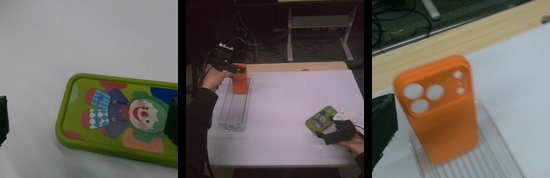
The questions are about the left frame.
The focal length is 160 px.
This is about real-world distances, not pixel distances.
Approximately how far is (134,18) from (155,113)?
0.552 feet

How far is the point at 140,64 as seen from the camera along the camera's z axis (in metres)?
0.19

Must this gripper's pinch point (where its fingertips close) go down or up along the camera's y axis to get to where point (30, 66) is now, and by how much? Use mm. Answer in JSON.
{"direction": "up", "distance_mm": 34}

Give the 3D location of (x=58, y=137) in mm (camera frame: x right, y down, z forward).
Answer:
(-25, 40, 131)

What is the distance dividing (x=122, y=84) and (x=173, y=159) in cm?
7.4

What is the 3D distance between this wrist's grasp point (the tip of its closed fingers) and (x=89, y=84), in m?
0.05

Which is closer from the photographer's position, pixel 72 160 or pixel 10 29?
pixel 72 160

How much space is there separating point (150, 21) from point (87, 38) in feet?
0.32

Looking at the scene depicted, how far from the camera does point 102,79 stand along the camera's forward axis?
6.52 inches

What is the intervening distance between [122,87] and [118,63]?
0.147ft

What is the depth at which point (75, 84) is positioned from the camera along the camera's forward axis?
162 mm

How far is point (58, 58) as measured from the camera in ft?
0.65

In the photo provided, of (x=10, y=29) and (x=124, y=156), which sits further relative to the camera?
(x=10, y=29)

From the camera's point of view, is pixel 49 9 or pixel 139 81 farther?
pixel 49 9

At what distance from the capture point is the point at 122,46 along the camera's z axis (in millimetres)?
212

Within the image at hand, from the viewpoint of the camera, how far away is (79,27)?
0.24 meters

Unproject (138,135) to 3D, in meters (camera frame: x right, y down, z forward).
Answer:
(0.038, 0.037, 0.132)

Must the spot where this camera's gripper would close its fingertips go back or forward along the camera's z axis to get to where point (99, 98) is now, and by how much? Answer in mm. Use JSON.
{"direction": "forward", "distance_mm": 40}

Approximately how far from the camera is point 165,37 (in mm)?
222

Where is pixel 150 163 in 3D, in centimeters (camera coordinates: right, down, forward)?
(4.6, 5.7, 12.9)

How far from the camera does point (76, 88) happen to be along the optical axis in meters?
0.16

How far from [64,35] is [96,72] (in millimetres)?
82

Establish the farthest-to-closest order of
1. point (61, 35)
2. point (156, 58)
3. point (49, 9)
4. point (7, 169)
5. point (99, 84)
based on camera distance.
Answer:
1. point (49, 9)
2. point (61, 35)
3. point (156, 58)
4. point (99, 84)
5. point (7, 169)

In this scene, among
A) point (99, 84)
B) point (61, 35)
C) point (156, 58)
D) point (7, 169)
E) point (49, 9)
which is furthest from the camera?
point (49, 9)

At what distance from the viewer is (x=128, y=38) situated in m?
0.22

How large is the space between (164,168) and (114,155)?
1.47 inches

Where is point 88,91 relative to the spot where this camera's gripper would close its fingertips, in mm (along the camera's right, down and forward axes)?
(4, -4, 44)
